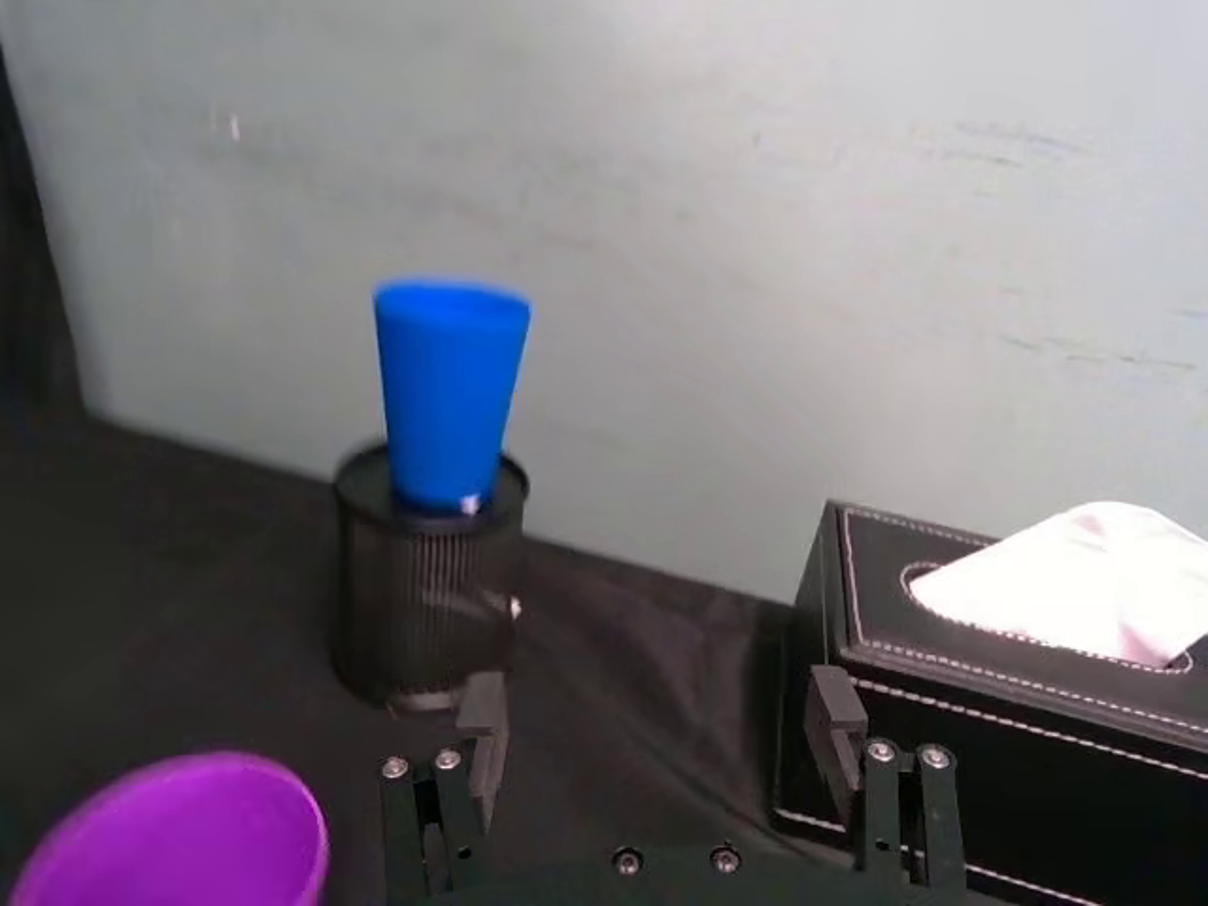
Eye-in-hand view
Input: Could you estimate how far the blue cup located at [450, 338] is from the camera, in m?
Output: 0.271 m.
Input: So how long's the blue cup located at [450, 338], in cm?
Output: 9.8 cm.
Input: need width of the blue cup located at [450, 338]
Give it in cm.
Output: 5.0 cm.
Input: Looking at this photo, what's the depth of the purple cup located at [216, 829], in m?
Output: 0.203 m.
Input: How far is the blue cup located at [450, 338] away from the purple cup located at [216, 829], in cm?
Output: 16.9 cm.
